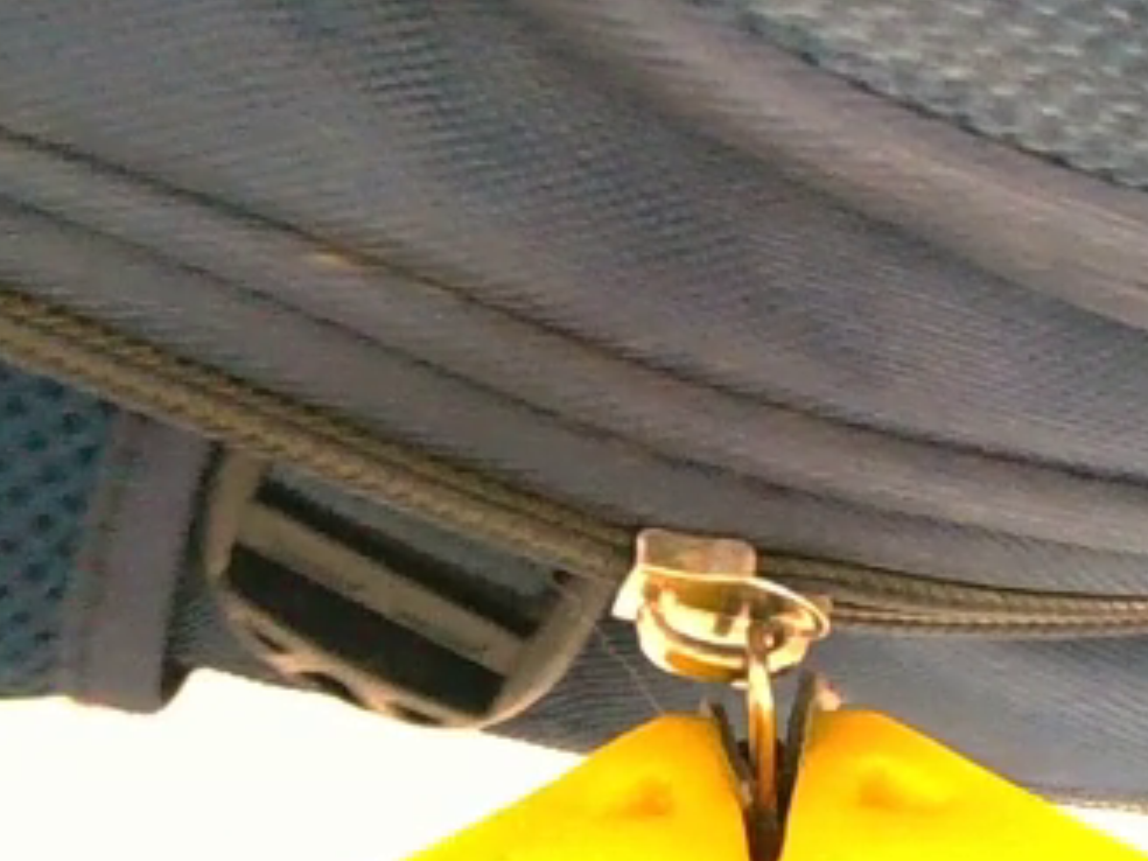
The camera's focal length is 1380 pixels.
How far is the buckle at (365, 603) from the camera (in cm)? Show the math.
Actual size ≈ 3.3 cm
Edges: (205, 543), (559, 676)
Size in the image = √((559 - 205)² + (676 - 543)²) = 378 px
Depth = focal length × actual size / size in the image = 1380 × 3.3 / 378 = 12.0 cm
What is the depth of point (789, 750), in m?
0.085
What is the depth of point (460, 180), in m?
0.093
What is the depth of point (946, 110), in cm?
8.5
